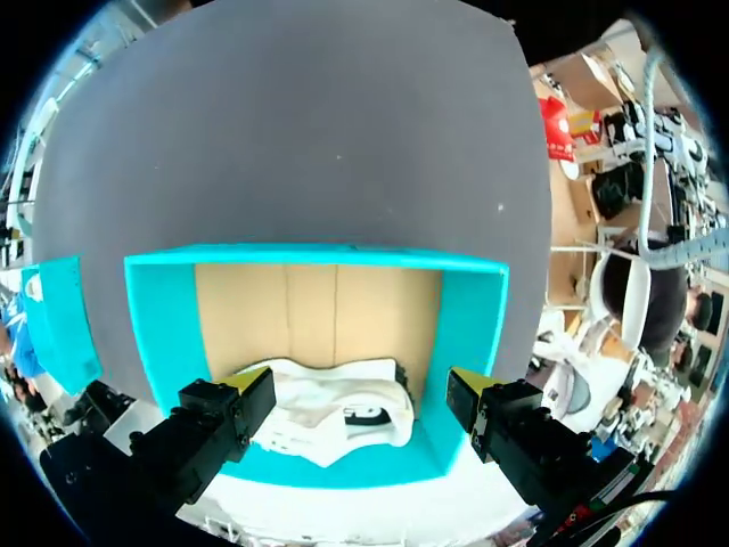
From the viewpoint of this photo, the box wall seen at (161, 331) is 207 millimeters away.
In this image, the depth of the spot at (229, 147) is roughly 269 millimeters.
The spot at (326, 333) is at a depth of 324 millimeters.
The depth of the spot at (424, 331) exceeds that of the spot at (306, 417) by 102 millimeters.
